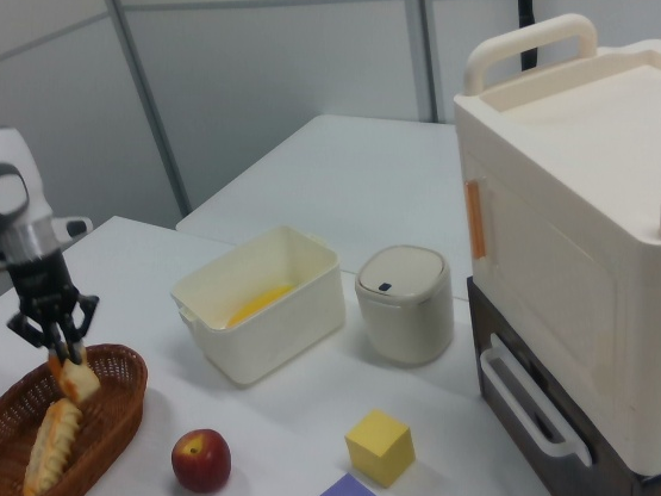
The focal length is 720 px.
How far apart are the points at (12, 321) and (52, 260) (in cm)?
11.7
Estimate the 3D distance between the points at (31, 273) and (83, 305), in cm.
9.1
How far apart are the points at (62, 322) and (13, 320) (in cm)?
7.1
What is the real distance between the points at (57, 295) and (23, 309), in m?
0.06
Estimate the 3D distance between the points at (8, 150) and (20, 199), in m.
0.07
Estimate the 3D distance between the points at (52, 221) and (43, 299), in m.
0.12
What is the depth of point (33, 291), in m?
1.00
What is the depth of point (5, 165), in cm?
93.4
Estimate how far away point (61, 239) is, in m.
1.02
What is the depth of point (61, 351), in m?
1.07
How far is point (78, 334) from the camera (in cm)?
105.4
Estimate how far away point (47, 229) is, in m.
1.00
